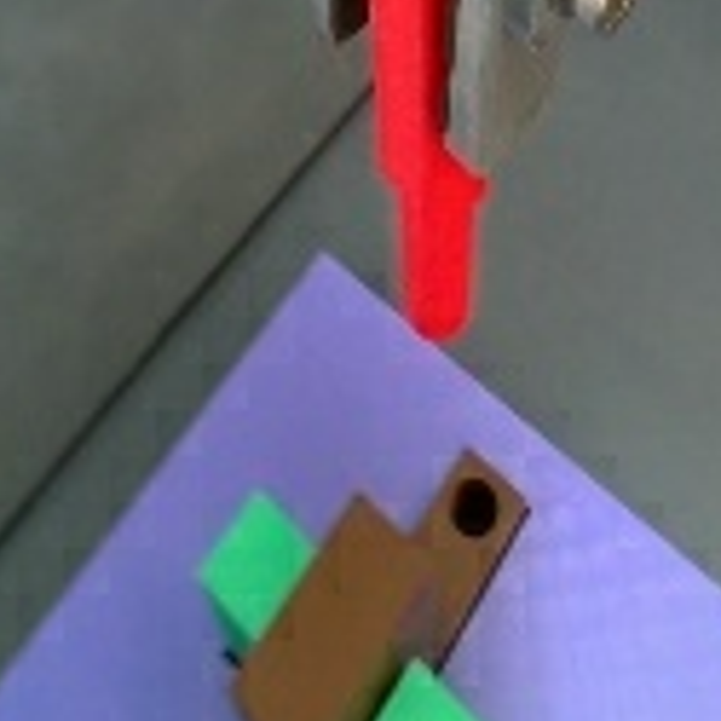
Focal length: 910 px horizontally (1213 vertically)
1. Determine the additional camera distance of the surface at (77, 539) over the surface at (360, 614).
I'd say 16.4cm.
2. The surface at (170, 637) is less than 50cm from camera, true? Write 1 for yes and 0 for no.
1
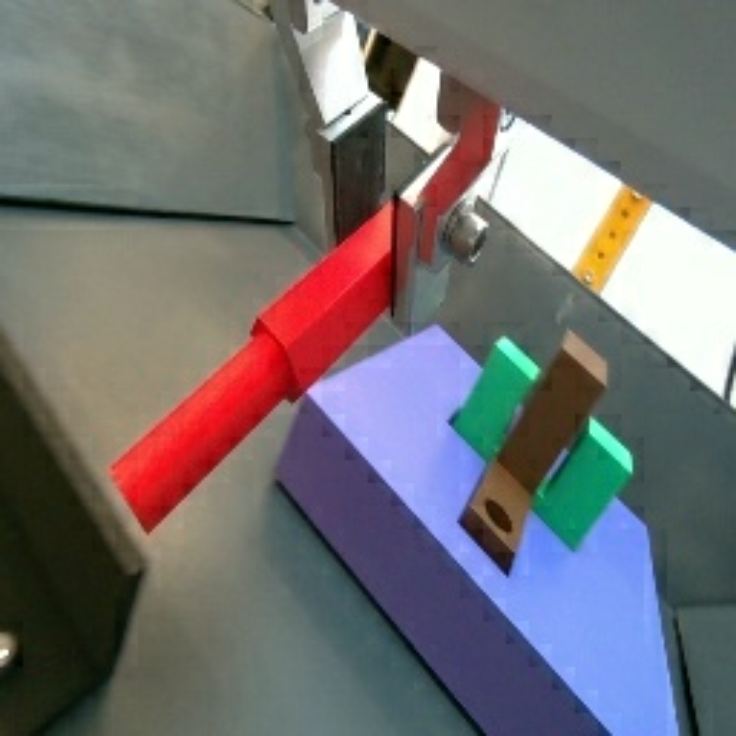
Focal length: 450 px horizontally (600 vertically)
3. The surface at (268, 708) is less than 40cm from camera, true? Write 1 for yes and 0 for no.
1
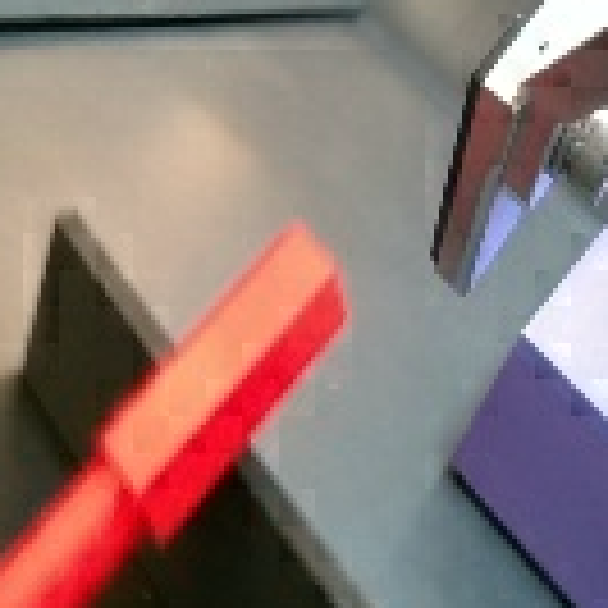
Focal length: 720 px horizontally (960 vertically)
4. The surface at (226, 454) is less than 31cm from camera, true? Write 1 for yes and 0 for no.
1
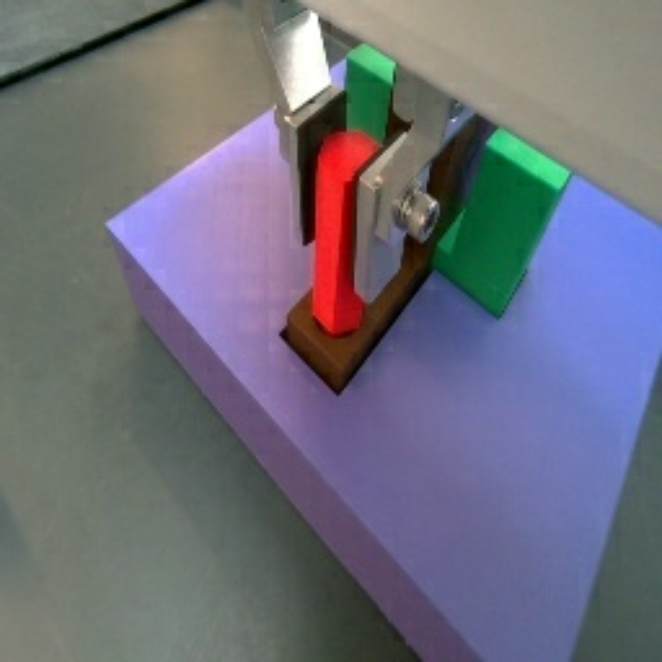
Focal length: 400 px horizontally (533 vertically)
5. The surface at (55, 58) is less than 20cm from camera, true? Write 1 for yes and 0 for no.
0
